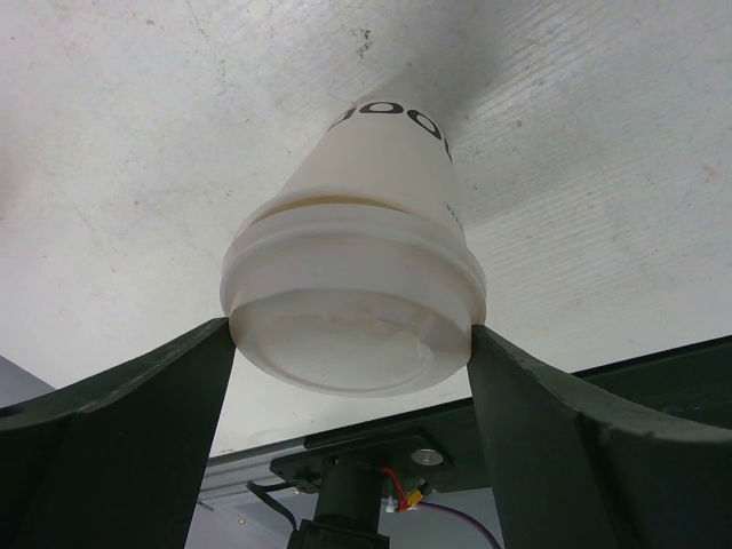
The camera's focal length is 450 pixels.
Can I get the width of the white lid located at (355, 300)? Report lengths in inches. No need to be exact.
It measures about 3 in.
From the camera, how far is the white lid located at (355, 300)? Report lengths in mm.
Around 116 mm.
